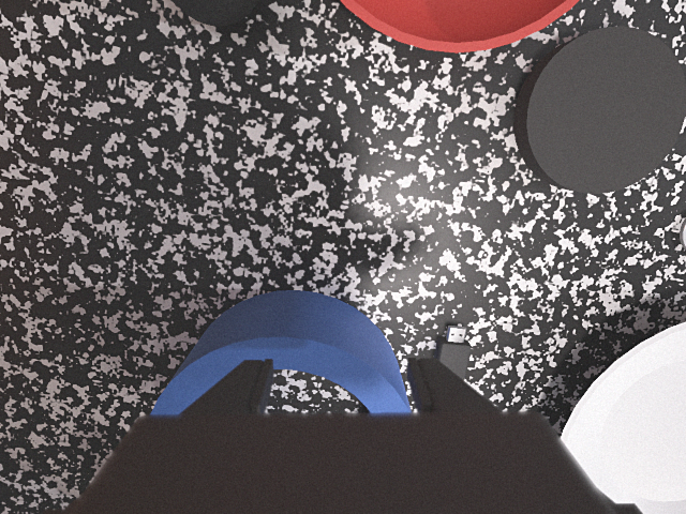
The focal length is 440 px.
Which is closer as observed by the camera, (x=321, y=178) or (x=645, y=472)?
(x=321, y=178)

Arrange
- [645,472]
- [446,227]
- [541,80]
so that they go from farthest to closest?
[645,472], [446,227], [541,80]

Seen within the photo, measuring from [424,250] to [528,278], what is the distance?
4.8cm

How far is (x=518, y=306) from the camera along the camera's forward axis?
19.6 cm

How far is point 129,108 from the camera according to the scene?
0.566ft

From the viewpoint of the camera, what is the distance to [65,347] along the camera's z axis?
198 millimetres

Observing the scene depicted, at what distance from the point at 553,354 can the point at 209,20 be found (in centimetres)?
20.0

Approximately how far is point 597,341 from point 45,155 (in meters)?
0.25

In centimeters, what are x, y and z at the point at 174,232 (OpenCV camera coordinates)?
(-7.1, -1.0, 18.5)

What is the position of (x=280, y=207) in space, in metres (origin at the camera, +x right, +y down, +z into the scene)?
(-0.026, -0.021, 0.183)

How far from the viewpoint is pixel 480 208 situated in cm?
18.4

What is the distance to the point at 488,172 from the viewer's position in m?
0.18

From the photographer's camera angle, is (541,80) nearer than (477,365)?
Yes

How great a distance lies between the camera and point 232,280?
0.627 feet

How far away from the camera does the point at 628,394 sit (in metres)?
0.20

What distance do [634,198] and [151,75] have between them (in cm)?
20.2

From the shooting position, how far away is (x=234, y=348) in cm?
14.7

